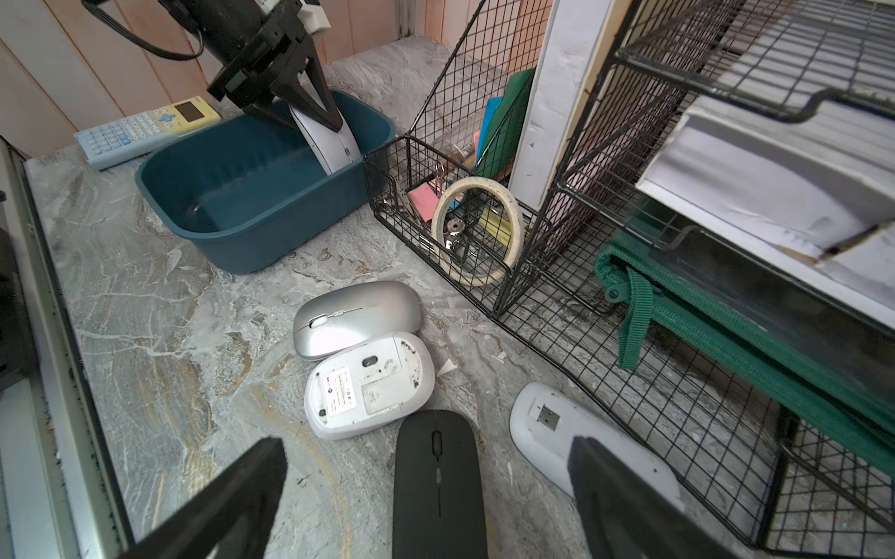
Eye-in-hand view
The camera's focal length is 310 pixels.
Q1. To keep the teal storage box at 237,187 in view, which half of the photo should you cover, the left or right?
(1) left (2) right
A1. 2

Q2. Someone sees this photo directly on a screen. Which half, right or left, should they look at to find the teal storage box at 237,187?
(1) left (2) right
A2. 1

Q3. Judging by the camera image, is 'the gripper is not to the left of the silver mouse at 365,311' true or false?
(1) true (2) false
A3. 1

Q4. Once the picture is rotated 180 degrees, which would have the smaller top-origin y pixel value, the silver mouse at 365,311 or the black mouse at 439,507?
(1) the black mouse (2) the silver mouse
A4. 1

